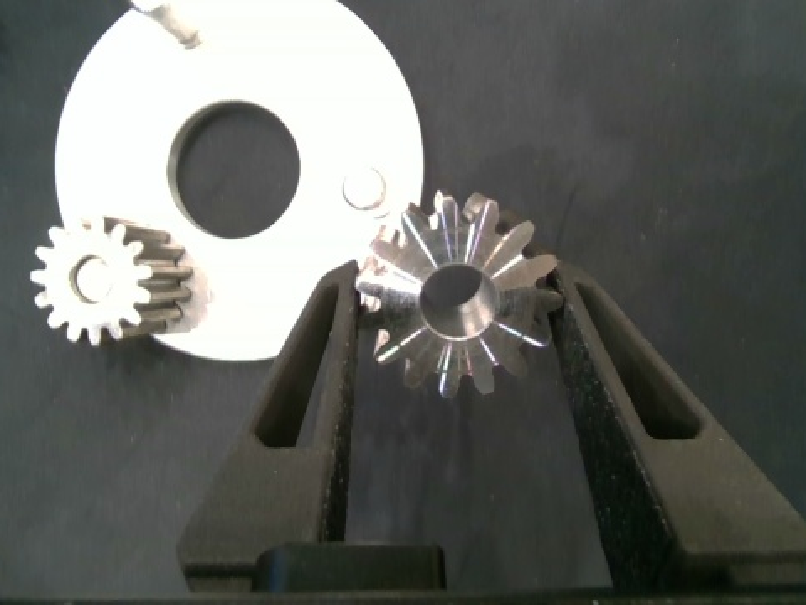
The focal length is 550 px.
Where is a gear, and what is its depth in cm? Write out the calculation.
Location: (109, 278)
Endpoints: (100, 218), (122, 337)
Apparent size = sqrt((122 - 100)^2 + (337 - 218)^2) = 121 px
Real size ≈ 3.9 cm
Depth = focal length * real size / apparent size = 550 * 3.9 / 121 = 17.7 cm
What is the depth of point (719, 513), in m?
0.066
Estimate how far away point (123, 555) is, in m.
0.217
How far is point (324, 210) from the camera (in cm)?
19.5
